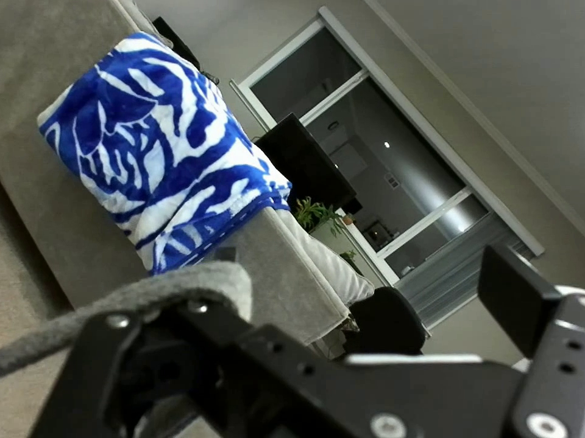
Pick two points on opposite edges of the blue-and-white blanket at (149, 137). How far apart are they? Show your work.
Physical size: about 57.0 cm
Edges: (94, 67), (227, 235)
Size in the image = sqrt((227 - 94)^2 + (235 - 67)^2) = 214 px
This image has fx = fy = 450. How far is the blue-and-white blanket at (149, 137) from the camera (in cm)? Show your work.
Depth = focal length * physical size / size in the image = 450 * 57.0 / 214 = 119.9 cm
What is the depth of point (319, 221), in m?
3.810
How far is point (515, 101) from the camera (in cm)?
348.7
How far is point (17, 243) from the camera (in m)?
1.470
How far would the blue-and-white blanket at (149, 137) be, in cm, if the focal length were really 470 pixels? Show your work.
Depth = focal length * physical size / size in the image = 470 * 57.0 / 214 = 125.2 cm
